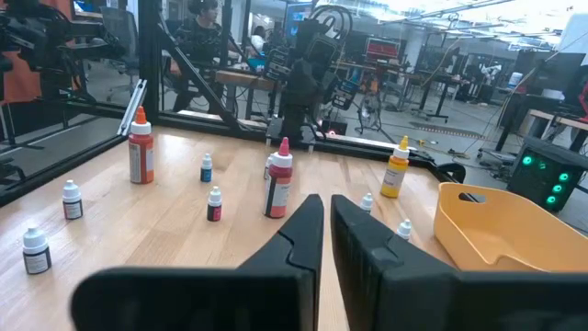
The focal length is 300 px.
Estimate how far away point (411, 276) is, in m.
0.06
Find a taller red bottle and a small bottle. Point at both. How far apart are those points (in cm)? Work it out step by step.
Taller red bottle: at (278, 182), depth ~ 42.4 cm
Small bottle: at (72, 196), depth ~ 36.2 cm
Offset across the image ~ 25.1 cm
Depth offset = 42.4 - 36.2 = 6.2 cm
Straight-line distance = sqrt(offset across the image**2 + depth offset**2) = sqrt(25.1**2 + 6.2**2) = 25.9 cm
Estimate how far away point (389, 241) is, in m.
0.07
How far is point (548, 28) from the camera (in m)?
4.06
